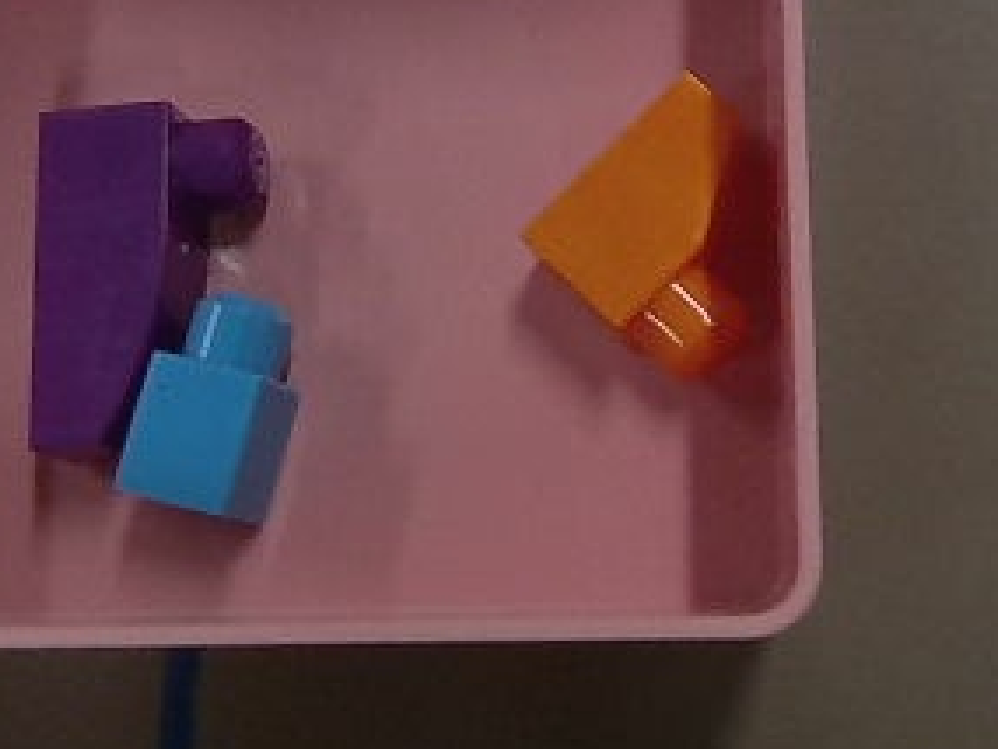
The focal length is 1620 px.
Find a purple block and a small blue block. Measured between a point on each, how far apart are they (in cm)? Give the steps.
Purple block: pixel (131, 176), depth ≈ 43.9 cm
Small blue block: pixel (211, 428), depth ≈ 42.1 cm
Offset across the image ≈ 7.2 cm
Depth offset = 43.9 - 42.1 = 1.8 cm
Total distance = sqrt(offset across the image^2 + depth offset^2) = sqrt(7.2^2 + 1.8^2) = 7.4 cm
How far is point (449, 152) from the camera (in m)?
0.46
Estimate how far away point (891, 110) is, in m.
0.45
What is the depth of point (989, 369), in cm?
43.1
